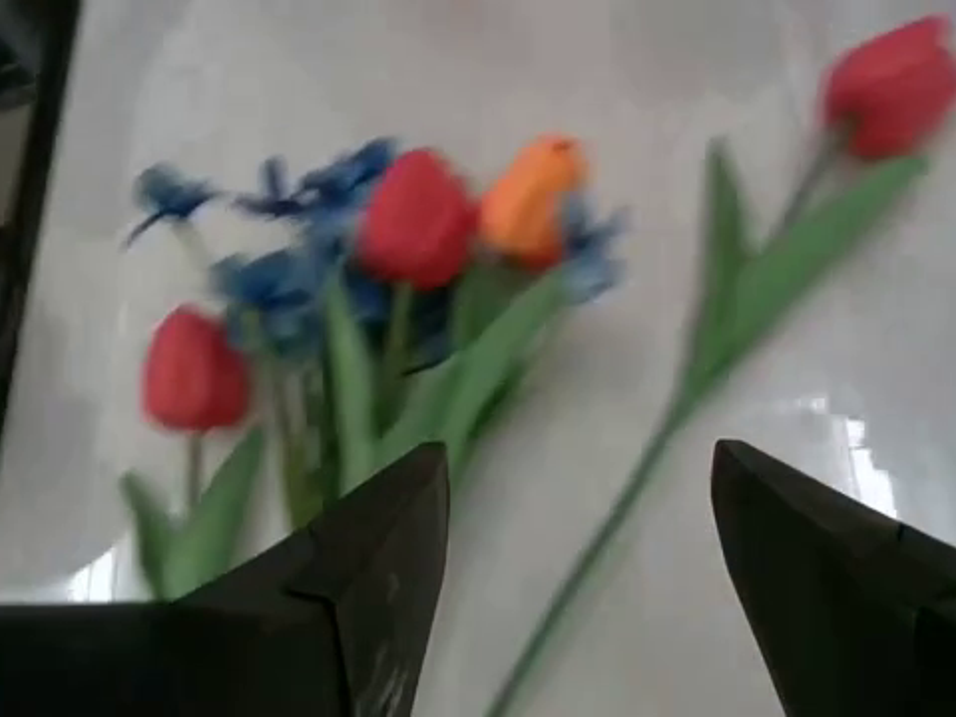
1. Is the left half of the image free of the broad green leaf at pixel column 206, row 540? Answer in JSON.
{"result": "no"}
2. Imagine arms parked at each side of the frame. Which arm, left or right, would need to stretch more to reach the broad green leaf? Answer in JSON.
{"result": "right"}
